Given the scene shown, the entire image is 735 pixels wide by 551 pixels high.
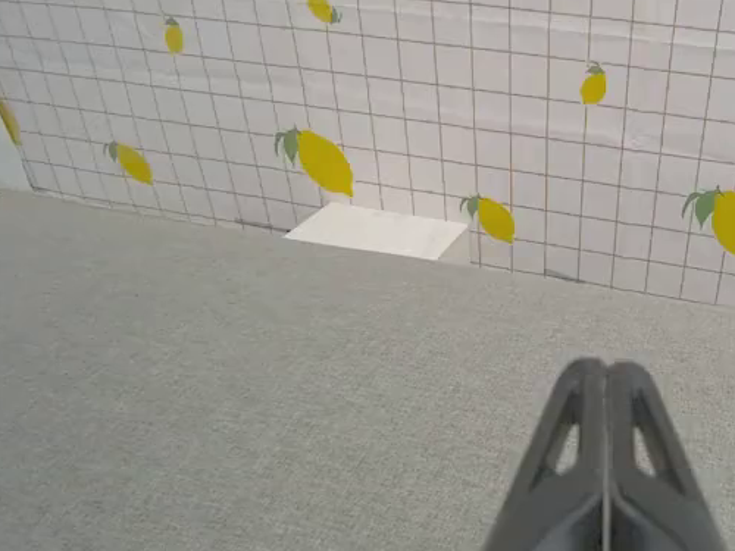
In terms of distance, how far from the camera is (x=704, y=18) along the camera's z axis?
0.746 m

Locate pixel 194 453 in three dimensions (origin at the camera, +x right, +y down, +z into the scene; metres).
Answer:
(-0.071, 0.077, 0.342)

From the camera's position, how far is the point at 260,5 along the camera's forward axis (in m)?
1.012

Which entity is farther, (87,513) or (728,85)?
(728,85)

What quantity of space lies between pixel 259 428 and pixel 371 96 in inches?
28.27

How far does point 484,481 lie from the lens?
0.303 m

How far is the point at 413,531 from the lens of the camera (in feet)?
0.941

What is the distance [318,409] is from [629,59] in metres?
0.634

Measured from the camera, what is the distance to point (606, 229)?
919 mm

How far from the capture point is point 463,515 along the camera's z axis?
0.289m

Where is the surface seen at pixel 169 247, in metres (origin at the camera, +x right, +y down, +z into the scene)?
(-0.124, -0.017, 0.539)

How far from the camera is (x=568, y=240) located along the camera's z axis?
3.129 ft

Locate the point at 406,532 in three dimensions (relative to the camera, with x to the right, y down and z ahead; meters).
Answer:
(0.015, 0.100, 0.286)

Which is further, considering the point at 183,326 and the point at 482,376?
the point at 183,326

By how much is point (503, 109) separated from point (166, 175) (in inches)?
22.28

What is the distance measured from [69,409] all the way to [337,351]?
0.122 meters

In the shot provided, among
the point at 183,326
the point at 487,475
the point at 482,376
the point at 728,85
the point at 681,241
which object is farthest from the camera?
the point at 681,241

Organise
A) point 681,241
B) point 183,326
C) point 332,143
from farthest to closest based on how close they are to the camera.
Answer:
point 332,143
point 681,241
point 183,326

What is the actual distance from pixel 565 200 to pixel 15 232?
0.603 metres

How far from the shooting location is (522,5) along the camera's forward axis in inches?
33.22

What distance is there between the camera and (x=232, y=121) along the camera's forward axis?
3.696ft

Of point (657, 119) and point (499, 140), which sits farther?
point (499, 140)

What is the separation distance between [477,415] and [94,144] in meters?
1.073
